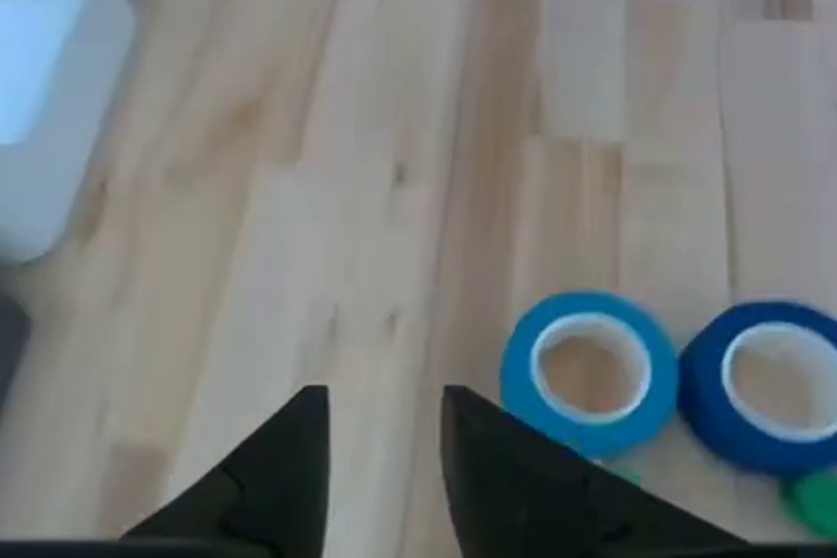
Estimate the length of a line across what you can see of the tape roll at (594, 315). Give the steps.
True span: about 6.2 cm
Edges: (516, 329), (671, 414)
Span in pixels = sqrt((671 - 516)^2 + (414 - 329)^2) = 177 px
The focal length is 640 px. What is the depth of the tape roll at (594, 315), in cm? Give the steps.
Depth = focal length * true span / span in pixels = 640 * 6.2 / 177 = 22.4 cm
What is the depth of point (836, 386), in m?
0.223
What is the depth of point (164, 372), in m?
0.289
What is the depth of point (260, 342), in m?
0.288
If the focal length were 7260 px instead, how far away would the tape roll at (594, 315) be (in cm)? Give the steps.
Depth = focal length * true span / span in pixels = 7260 * 6.2 / 177 = 254.3 cm
